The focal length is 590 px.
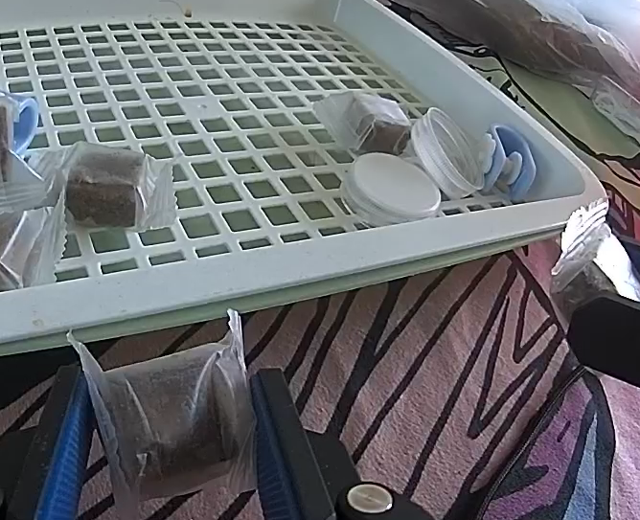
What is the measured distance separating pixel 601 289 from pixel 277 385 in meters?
0.08

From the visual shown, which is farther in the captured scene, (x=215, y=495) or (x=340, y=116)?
(x=340, y=116)

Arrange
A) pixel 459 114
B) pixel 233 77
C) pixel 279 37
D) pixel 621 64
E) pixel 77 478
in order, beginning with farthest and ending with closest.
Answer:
1. pixel 621 64
2. pixel 279 37
3. pixel 459 114
4. pixel 233 77
5. pixel 77 478

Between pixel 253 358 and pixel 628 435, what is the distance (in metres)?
0.15

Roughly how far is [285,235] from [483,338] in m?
0.08

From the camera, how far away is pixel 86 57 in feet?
0.88

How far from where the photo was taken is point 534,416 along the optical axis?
19.5 cm

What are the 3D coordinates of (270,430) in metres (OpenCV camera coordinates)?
(-0.008, 0.030, 0.101)

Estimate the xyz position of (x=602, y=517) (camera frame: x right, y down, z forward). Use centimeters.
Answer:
(10.1, 8.5, 17.0)

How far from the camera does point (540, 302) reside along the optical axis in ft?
0.79

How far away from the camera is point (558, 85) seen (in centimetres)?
44.6

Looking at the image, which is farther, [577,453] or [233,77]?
[233,77]

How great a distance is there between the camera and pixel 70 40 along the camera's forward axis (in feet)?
0.92

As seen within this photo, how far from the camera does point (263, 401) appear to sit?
0.356 ft

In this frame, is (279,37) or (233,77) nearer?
(233,77)

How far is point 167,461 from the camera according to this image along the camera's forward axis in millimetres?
104

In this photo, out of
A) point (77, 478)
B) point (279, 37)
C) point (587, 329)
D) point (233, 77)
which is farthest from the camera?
point (279, 37)

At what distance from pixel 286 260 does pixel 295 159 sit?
97 millimetres

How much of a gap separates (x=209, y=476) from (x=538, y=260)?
20.0 centimetres

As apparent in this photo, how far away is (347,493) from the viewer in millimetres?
84

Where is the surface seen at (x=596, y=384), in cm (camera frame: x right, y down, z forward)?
(11.3, 4.9, 21.4)

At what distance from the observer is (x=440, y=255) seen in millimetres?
185

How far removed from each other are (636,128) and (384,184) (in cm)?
30.1
